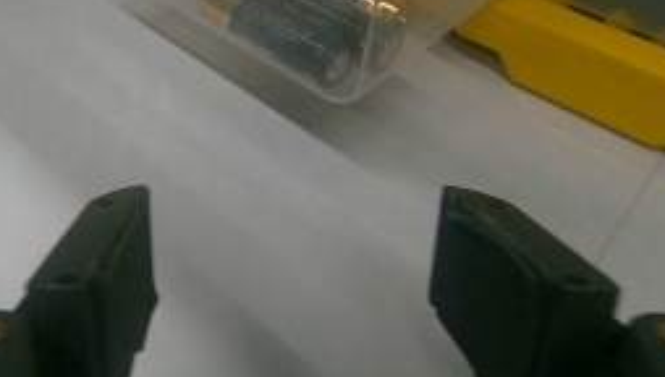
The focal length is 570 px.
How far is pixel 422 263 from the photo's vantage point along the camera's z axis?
15.4 cm

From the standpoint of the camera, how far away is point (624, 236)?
0.171 meters

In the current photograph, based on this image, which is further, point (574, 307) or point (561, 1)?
point (561, 1)

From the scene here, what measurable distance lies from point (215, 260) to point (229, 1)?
2.97 inches

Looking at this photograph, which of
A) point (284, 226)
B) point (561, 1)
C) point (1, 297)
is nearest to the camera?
point (1, 297)

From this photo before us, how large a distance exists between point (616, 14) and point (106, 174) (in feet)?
0.537

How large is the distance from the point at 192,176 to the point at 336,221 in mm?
43

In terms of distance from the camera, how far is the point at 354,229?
6.21 inches

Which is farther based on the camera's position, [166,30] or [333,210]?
[166,30]

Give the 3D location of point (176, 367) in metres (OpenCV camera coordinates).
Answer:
(-0.035, 0.040, 0.122)

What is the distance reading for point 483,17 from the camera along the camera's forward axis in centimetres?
20.3

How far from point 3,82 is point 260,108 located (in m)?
0.086

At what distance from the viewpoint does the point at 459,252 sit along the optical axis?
0.318ft

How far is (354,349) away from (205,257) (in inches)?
1.72

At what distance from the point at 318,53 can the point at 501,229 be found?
0.081 metres

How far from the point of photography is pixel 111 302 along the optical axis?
69mm

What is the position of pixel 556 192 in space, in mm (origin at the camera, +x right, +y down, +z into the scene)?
(65, 1, 179)

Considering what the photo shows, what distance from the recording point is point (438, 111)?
0.197m

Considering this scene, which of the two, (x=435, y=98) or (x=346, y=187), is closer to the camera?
(x=346, y=187)

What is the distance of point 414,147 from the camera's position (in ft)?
0.603

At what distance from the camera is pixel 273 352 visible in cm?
12.9

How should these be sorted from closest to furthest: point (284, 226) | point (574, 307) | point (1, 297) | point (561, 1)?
point (574, 307) → point (1, 297) → point (284, 226) → point (561, 1)

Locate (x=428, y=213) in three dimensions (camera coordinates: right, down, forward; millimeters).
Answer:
(26, 7, 166)
